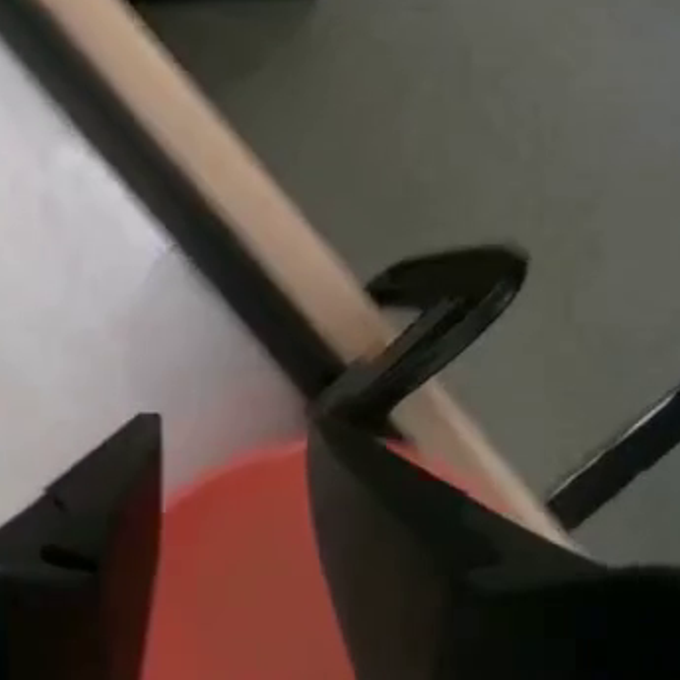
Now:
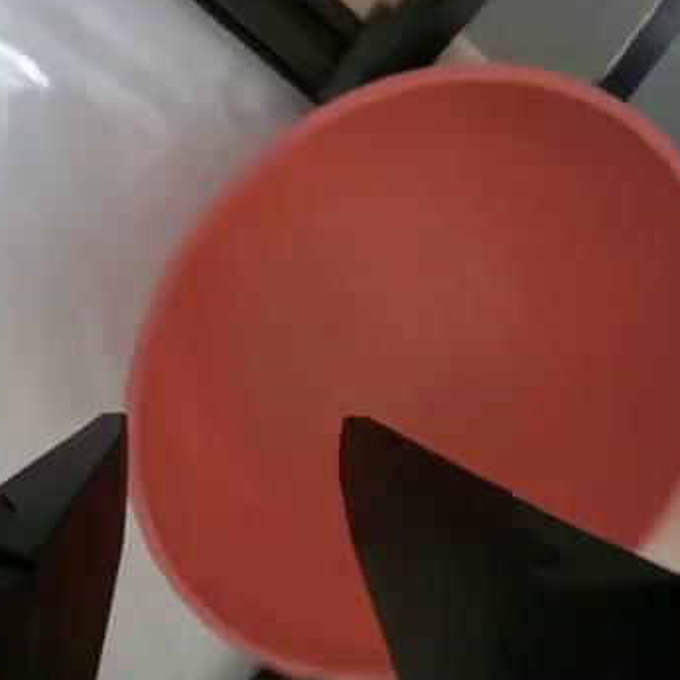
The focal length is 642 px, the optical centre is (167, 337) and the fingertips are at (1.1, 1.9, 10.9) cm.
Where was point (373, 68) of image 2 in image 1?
[342, 406]
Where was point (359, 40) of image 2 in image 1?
[340, 379]
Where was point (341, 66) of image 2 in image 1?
[325, 390]
